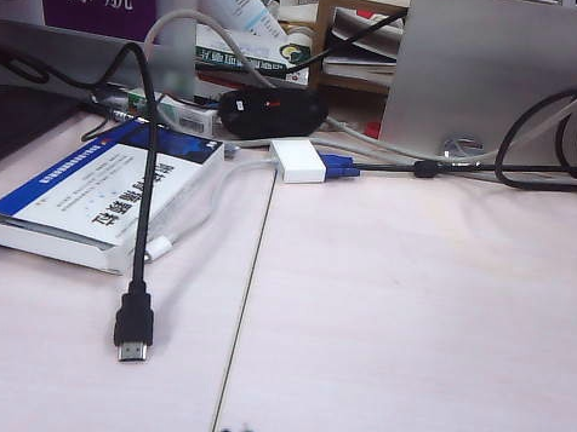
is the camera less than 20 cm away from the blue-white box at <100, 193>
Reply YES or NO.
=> NO
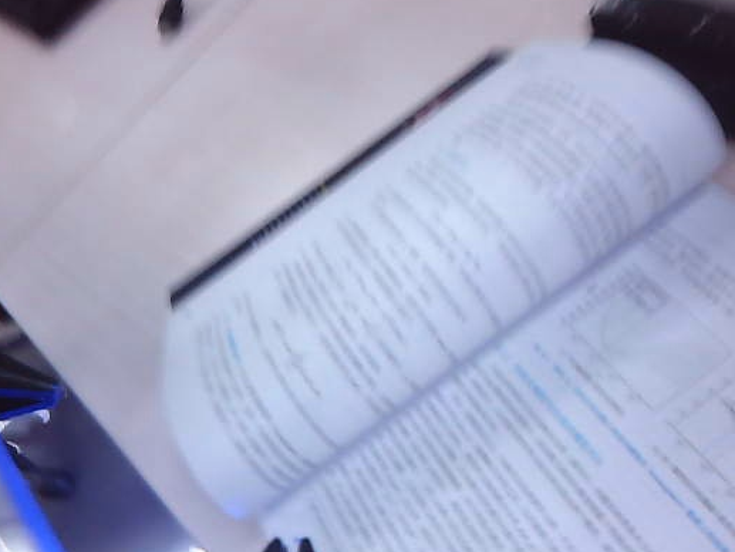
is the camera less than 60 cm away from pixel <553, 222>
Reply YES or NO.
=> YES
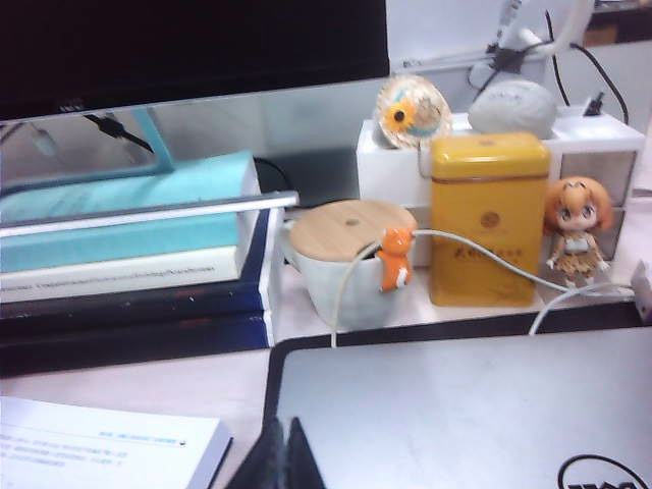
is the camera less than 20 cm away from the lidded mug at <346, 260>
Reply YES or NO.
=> NO
